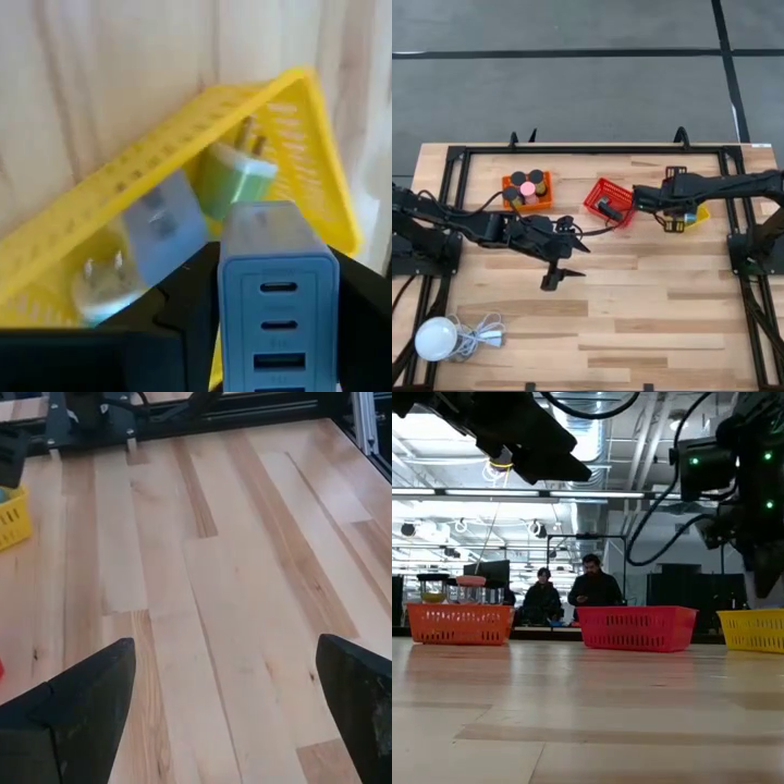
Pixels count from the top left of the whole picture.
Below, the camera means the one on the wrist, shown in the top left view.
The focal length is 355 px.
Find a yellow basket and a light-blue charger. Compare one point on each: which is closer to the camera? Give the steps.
Yellow basket: pixel (322, 152), depth ≈ 14.7 cm
Light-blue charger: pixel (275, 299), depth ≈ 7.7 cm
Compare the depths: 7.7 < 14.7
Closer to the camera: light-blue charger
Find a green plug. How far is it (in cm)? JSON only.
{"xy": [233, 173], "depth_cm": 15.8}
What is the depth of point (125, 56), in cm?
14.4
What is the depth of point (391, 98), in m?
0.238
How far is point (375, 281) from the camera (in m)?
0.079
